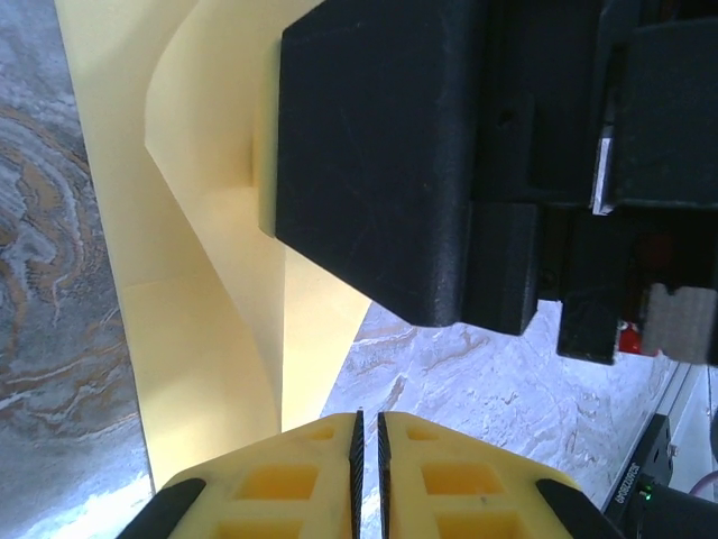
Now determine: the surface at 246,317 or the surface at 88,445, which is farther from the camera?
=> The surface at 246,317
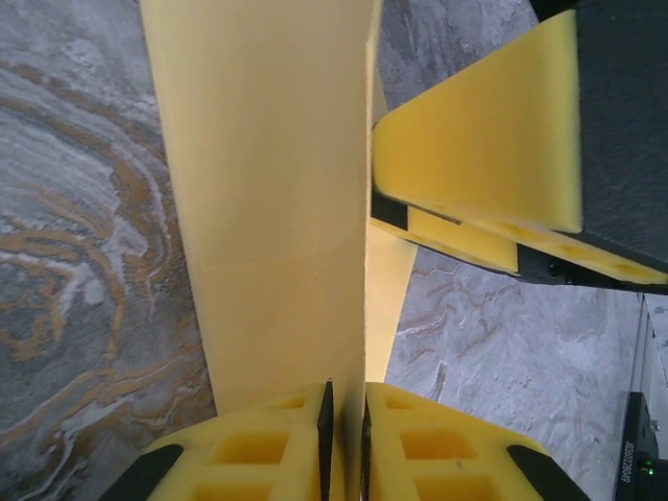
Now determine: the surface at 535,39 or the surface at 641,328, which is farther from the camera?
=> The surface at 641,328
